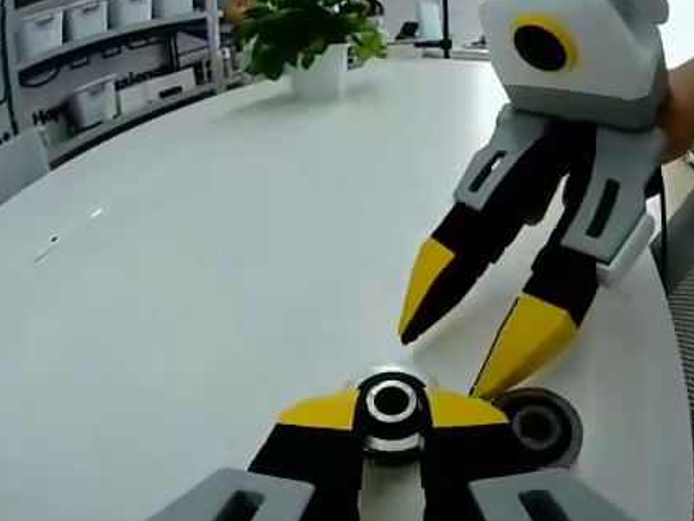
Q1. Measure the straight-line distance from pixel (120, 141) to pixel (154, 53). Answer in millimeters. Answer in JSON.
A1. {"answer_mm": 2077}

Q2. How far back from the lens is pixel (266, 379), in millimeters? Answer in JSON.
A2. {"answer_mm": 163}

Q3. Note to self: check how much farther pixel (120, 141) is from the camera than pixel (173, 203). Answer in millimeters. Answer in JSON.
A3. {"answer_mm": 398}

Q4. Determine whether pixel (312, 43) is located at a distance greater than 900 mm from the camera. Answer in JSON.
A4. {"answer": false}

Q5. Say the depth of pixel (423, 147). Answer in millimeters. Answer in JSON.
A5. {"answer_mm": 401}

Q6. Which sits closer to the camera, pixel (154, 53) or pixel (235, 159), in this frame? Answer in JSON.
A6. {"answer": "pixel (235, 159)"}

Q7. Calculate the distance from pixel (266, 379) to pixel (312, 43). Answer in millimeters. Answer in JSON.
A7. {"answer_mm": 701}

Q8. Find the real distance, not the image one, between pixel (235, 159) and pixel (173, 203). Answer in millimeters. Answer in JSON.
A8. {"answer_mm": 126}

